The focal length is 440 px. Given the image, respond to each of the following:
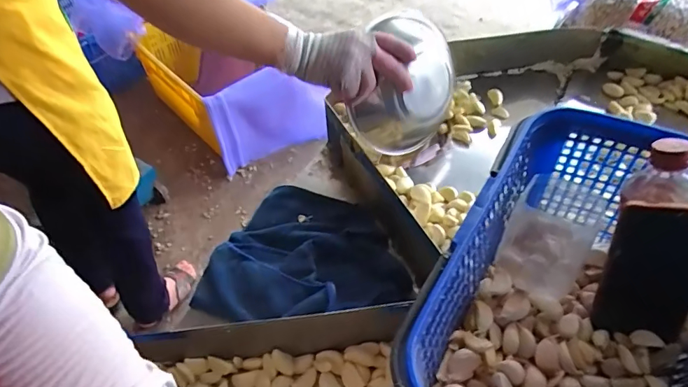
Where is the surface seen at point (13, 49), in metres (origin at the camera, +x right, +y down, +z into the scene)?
(-0.485, -0.211, 0.650)

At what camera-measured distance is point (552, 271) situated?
0.467m

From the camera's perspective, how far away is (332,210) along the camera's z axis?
1.981 ft

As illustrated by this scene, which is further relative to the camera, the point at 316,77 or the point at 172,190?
the point at 172,190

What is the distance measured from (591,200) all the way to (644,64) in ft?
1.334

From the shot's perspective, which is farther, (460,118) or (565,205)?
(460,118)

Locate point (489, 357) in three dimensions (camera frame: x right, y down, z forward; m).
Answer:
(0.129, 0.146, 0.395)

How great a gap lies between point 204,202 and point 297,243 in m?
1.125

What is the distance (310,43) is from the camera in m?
0.531

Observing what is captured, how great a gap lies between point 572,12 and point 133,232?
6.490 ft

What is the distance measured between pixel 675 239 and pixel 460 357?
20.7 centimetres

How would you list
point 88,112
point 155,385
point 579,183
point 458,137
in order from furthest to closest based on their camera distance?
1. point 88,112
2. point 458,137
3. point 579,183
4. point 155,385

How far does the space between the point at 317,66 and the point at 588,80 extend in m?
0.529

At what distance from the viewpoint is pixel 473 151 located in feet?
2.231

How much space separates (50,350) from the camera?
28.6 cm

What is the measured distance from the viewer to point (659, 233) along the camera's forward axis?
0.374 m

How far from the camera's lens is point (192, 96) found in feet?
5.007

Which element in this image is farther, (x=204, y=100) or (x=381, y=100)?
(x=204, y=100)

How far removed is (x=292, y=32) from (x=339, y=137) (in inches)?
6.41

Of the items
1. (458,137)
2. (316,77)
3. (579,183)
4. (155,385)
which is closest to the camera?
(155,385)

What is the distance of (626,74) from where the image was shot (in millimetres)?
738

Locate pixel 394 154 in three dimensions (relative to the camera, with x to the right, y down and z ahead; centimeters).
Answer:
(7.5, -5.9, 66.2)

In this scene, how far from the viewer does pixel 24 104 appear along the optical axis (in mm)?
703
